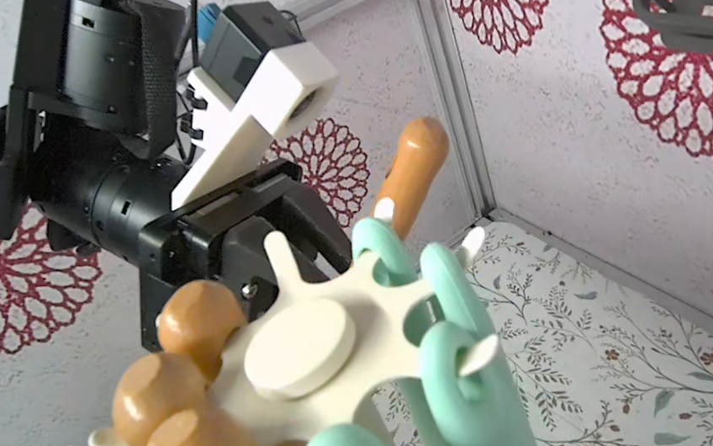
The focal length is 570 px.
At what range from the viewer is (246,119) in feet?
0.749

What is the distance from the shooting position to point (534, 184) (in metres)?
0.792

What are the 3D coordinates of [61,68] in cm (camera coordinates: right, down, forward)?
(-13.0, -6.4, 26.7)

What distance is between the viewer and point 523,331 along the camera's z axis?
0.668 m

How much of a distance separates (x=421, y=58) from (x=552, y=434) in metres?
0.510

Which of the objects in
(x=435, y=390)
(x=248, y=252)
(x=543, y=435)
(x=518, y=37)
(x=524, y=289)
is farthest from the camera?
(x=524, y=289)

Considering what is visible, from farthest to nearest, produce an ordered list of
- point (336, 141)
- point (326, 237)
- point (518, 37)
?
point (336, 141), point (518, 37), point (326, 237)

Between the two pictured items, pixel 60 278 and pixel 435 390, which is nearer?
pixel 435 390

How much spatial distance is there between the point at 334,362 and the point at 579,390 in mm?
522

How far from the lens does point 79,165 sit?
0.958ft

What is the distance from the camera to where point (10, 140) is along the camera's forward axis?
0.898 ft

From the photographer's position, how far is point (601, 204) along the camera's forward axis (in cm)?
68.0

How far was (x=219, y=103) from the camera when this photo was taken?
0.231m

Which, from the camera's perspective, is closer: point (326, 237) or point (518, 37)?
point (326, 237)

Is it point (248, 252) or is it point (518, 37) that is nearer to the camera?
point (248, 252)

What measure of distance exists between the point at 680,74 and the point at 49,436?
2.714 ft

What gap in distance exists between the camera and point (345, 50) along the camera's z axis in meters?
0.762

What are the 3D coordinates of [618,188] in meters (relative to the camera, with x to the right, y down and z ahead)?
(0.313, -0.039, 0.641)

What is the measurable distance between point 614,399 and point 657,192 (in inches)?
8.44

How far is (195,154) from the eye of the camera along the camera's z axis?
27.1 centimetres

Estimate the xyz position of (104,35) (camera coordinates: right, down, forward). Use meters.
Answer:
(-0.106, -0.075, 0.255)

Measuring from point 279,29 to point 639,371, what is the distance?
51.4 cm

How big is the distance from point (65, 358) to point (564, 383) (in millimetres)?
599
